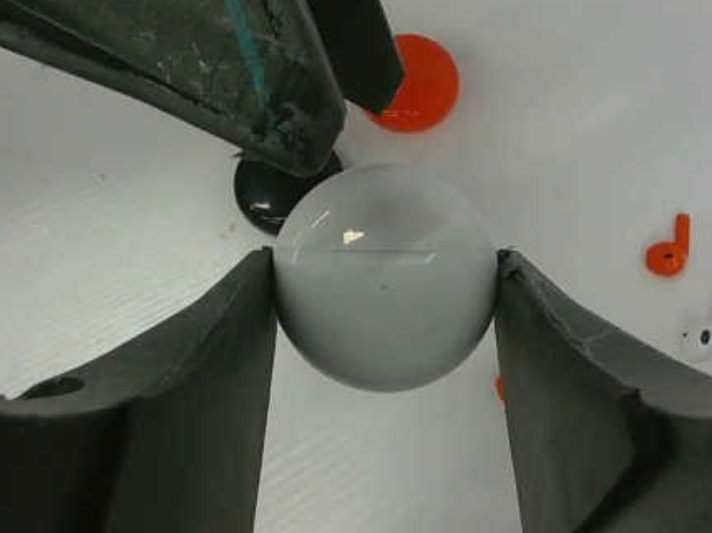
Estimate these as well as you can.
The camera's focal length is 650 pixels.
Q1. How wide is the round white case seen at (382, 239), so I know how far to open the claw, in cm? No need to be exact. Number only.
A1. 5

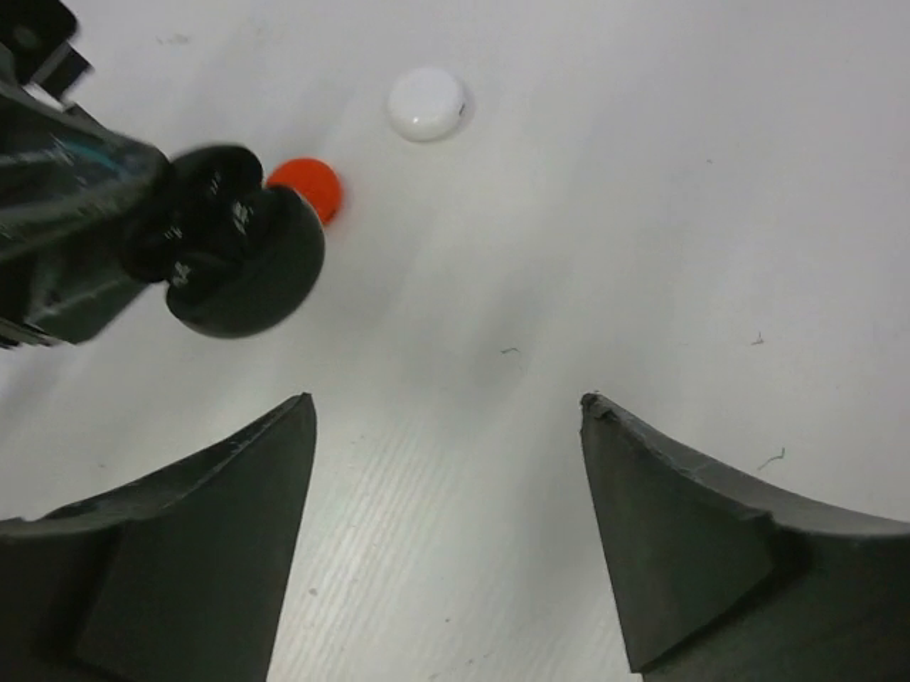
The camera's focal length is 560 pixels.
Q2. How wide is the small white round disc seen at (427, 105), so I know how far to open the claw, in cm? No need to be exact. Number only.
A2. 5

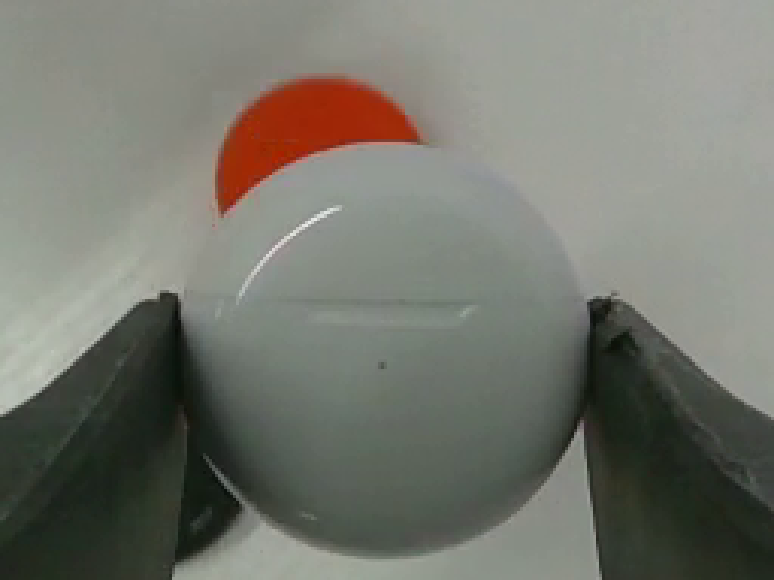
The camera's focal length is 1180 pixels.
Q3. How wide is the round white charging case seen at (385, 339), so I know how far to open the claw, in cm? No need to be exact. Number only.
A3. 4

